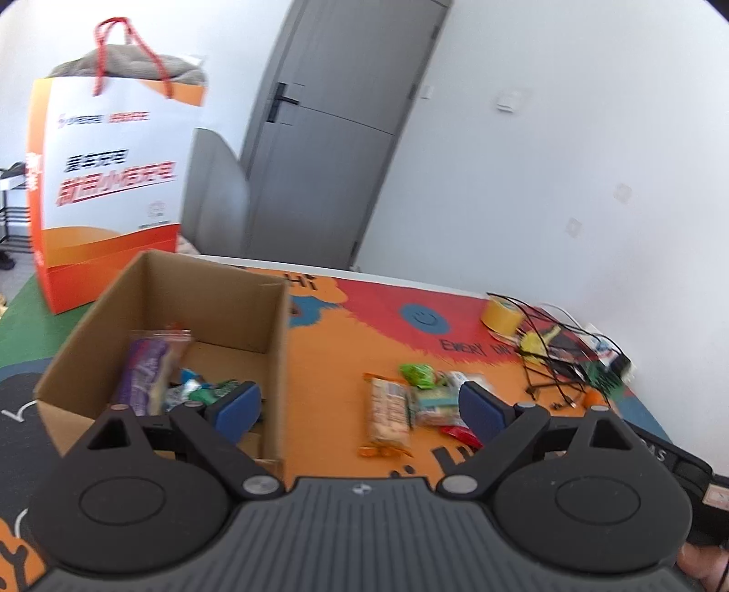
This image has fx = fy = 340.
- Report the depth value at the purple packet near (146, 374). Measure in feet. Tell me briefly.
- In camera coordinates, the purple packet near (146, 374) has a depth of 0.7 feet.
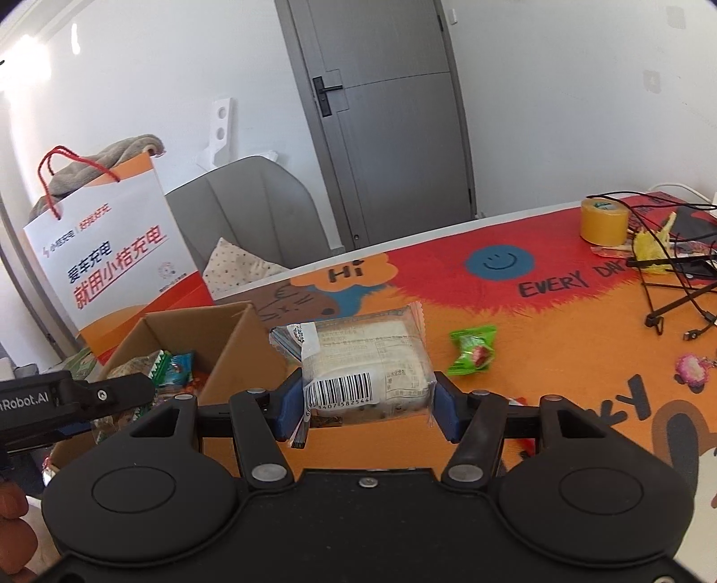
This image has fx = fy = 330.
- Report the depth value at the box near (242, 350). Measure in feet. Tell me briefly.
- In camera coordinates, the box near (242, 350) has a depth of 0.8 feet.
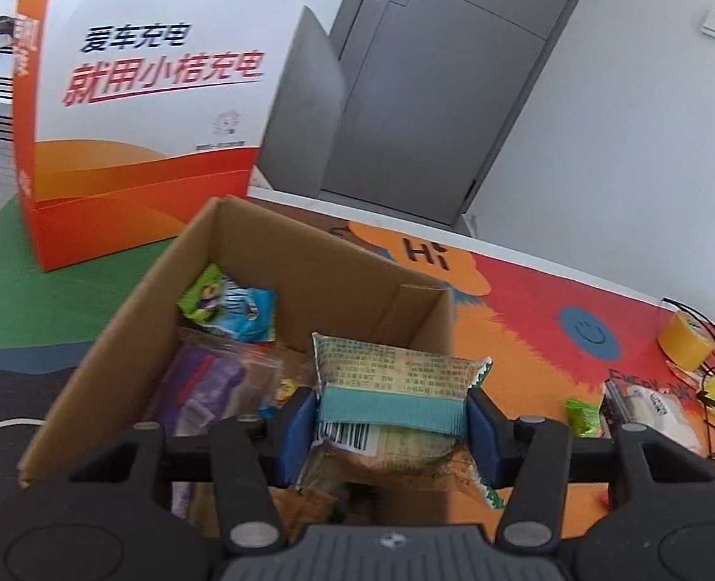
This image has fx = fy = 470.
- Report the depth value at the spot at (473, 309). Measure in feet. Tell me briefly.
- In camera coordinates, the spot at (473, 309) has a depth of 1.5 feet.
